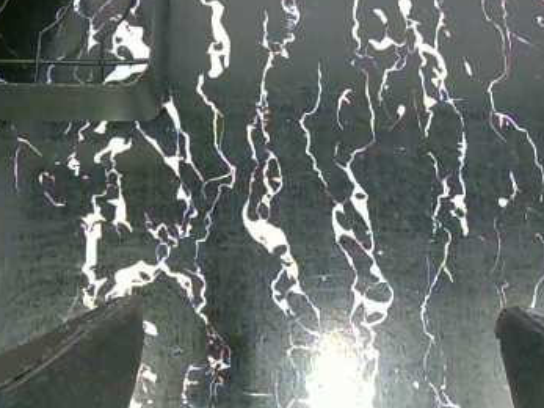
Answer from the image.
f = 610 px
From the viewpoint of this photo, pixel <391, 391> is 358 mm away.
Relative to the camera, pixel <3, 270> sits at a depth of 353 mm.
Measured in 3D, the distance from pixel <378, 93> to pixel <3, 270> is 250 mm.
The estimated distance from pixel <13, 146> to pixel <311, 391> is 223 mm.
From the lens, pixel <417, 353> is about 364 mm away.
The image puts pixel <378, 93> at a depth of 401 mm.
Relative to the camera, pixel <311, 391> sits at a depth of 353 mm.
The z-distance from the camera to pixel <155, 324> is 354 mm.
